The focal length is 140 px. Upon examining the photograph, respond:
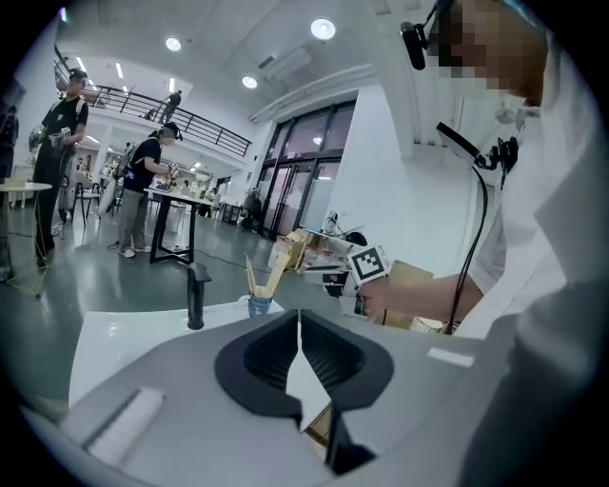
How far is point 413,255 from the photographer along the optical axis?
5.988 ft

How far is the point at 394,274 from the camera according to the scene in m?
1.933

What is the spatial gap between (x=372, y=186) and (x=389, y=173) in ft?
1.241

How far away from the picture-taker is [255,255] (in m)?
2.598

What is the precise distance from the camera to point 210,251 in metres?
2.054

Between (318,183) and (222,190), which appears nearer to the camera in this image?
(318,183)

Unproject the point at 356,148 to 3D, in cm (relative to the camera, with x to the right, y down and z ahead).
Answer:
(110.8, -185.2, 250.2)

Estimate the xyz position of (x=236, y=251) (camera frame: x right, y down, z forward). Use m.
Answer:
(-1.173, 0.199, 2.468)

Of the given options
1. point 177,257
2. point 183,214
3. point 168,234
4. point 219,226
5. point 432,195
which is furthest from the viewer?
point 219,226

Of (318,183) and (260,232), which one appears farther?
(260,232)

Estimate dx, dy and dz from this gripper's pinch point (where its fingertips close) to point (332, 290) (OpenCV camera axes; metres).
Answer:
(0.066, 0.065, 0.215)

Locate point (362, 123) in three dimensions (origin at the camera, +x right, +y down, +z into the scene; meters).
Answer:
(1.299, -2.518, 2.429)

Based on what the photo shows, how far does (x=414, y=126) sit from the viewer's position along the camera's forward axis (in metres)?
1.410

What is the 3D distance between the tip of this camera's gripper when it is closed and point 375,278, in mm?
213

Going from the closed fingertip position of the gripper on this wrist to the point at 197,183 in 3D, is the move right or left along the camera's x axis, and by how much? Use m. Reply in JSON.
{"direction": "left", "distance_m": 1.158}

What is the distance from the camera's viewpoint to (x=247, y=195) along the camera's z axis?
447.5 cm

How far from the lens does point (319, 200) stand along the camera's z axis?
135.13 inches

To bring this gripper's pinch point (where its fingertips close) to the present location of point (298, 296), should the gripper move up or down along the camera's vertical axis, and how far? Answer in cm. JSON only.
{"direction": "down", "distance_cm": 59.8}

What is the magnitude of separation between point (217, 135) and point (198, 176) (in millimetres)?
5097

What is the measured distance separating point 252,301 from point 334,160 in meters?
3.669

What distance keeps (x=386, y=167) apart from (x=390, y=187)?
15.32 inches

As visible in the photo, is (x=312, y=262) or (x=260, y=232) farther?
(x=260, y=232)

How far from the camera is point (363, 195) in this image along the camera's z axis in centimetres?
239.9

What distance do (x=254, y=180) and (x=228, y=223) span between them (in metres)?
1.953

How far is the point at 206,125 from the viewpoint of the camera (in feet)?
12.990

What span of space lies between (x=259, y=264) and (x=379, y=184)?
242.8 centimetres

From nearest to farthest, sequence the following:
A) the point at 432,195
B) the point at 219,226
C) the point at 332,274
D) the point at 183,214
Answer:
the point at 332,274 → the point at 432,195 → the point at 183,214 → the point at 219,226
